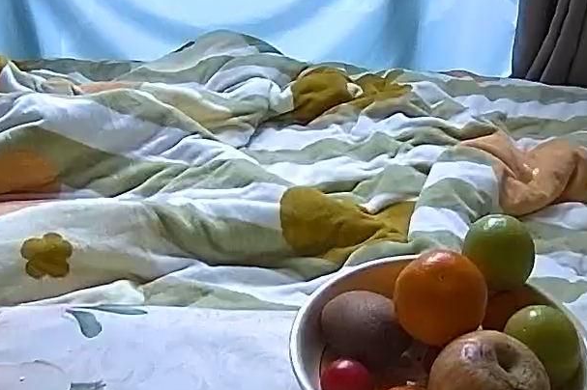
(1) If the wrinkled brown apple and the kiwi swapped places, would the wrinkled brown apple end up farther right in the picture?
Options: yes | no
Solution: no
(2) Put a dot at the midpoint of the kiwi and the wrinkled brown apple: is the kiwi to the dot's left or right?
Options: left | right
Solution: left
(3) Turn the image a quarter turn anticlockwise: which of the small orange fruit seen at (442, 292) or the wrinkled brown apple is then nearer the left-hand edge?
Options: the wrinkled brown apple | the small orange fruit
Solution: the small orange fruit
(4) Turn the image a quarter turn counterclockwise. Which of the wrinkled brown apple or the small orange fruit seen at (442, 292) would then be further right?
Options: the small orange fruit | the wrinkled brown apple
Solution: the wrinkled brown apple
